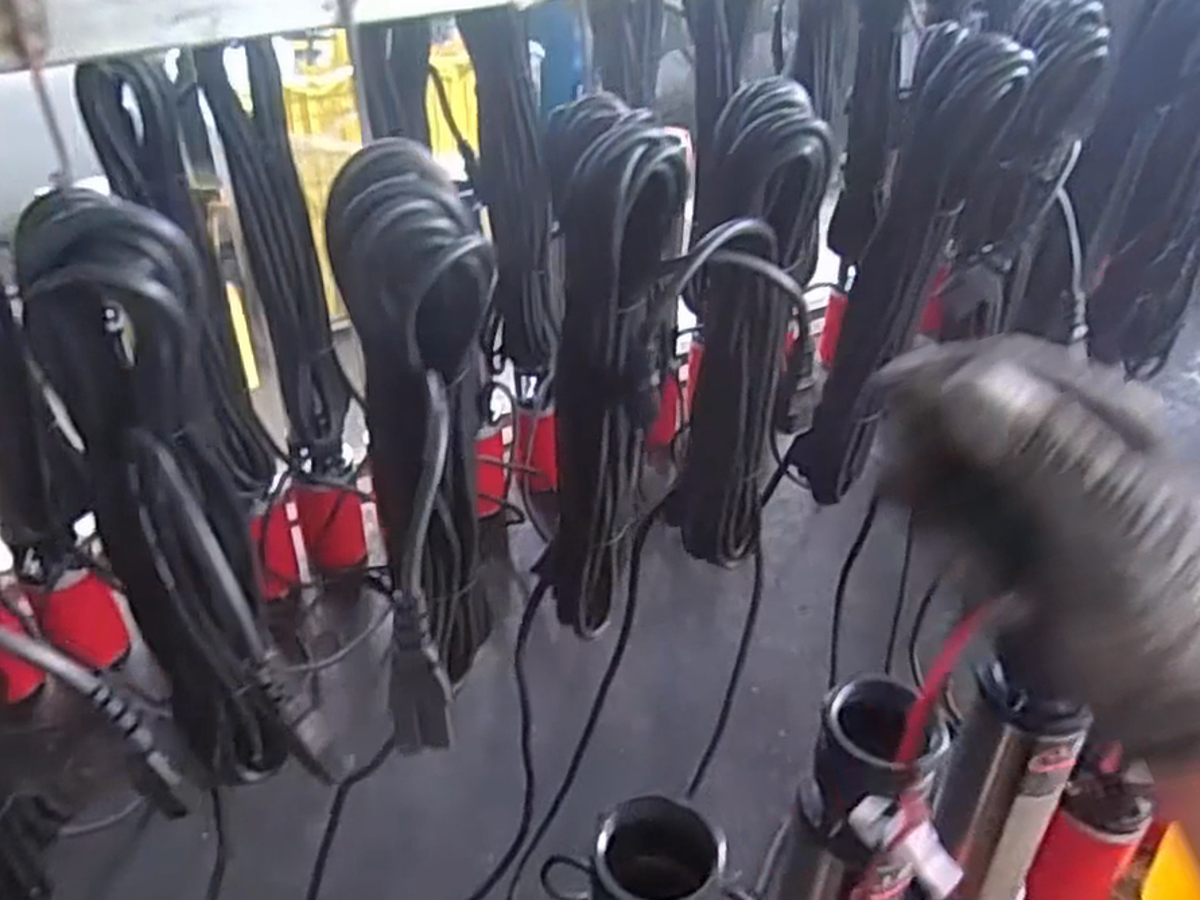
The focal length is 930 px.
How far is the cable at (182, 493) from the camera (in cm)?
42.5
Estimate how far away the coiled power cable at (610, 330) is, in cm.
52.8
